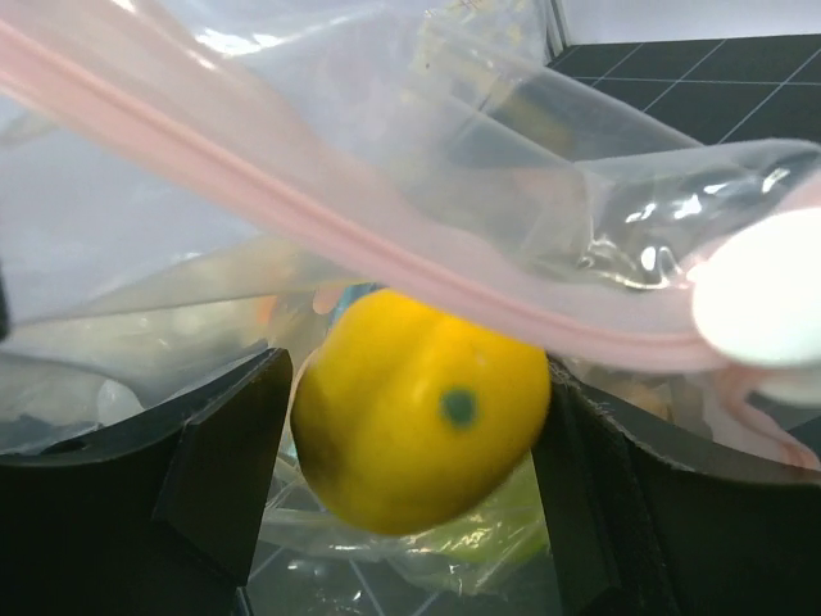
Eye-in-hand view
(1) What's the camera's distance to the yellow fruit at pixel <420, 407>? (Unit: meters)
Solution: 0.106 m
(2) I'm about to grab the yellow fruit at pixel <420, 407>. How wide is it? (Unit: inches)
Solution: 2.3 in
